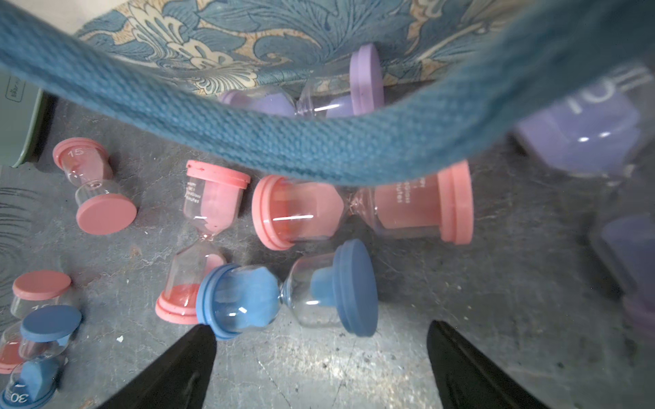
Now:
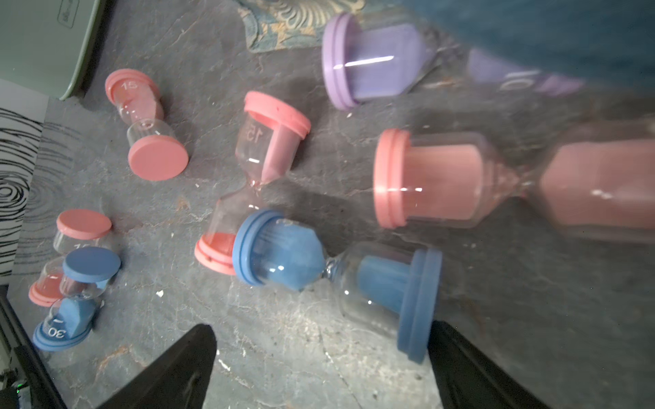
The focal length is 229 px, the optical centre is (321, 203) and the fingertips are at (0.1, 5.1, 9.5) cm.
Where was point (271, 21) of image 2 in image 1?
[193, 89]
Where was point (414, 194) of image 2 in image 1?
[292, 221]
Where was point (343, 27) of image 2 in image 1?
[228, 103]
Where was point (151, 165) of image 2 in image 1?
[101, 221]
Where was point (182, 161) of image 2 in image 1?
[131, 213]
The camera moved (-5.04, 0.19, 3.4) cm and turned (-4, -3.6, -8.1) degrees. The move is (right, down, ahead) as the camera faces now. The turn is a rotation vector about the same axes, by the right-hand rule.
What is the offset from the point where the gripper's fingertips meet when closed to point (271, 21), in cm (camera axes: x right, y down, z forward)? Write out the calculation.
In image 1: (193, 89)
Lens distortion: small
Corrected for the turn = (193, 89) rotated by (4, 3.6, 8.1) degrees = (225, 56)
Parallax in x = 225 - 271 = -46 px
Pixels from centre = 225 - 321 = -96 px
Depth = (focal length * move right - pixels from centre * move ahead) / parallax = (229 * (-5.04) - (-96) * 3.4) / (-46) = (-1154.16 - (-326.4)) / (-46) = -827.76 / (-46) = 18.0 cm
Right of the camera ≈ -3.9 cm
Down from the camera ≈ -13.4 cm
Offset = (right, down, depth) - fingertips = (-3.9, -13.4, 18.0) - (0.1, 5.1, 9.5) = (-4.0, -18.5, 8.5) cm
Is that point where the fingertips would close? no
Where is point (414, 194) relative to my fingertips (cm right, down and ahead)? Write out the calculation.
In image 1: (292, 221)
Lens distortion: small
Corrected for the turn = (292, 221) rotated by (4, 3.6, 8.1) degrees = (305, 202)
Parallax in x = 305 - 414 = -109 px
Pixels from centre = 305 - 321 = -16 px
Depth = (focal length * move right - pixels from centre * move ahead) / parallax = (229 * (-5.04) - (-16) * 3.4) / (-109) = (-1154.16 - (-54.4)) / (-109) = -1099.76 / (-109) = 10.1 cm
Right of the camera = (x - centre x) * depth / focal length = (414 - 321) * 10.1 / 229 = 4.1 cm
Down from the camera = (y - centre y) * depth / focal length = (194 - 203) * 10.1 / 229 = -0.4 cm
Offset = (right, down, depth) - fingertips = (4.1, -0.4, 10.1) - (0.1, 5.1, 9.5) = (4.0, -5.5, 0.6) cm
Is that point where the fingertips would close? no
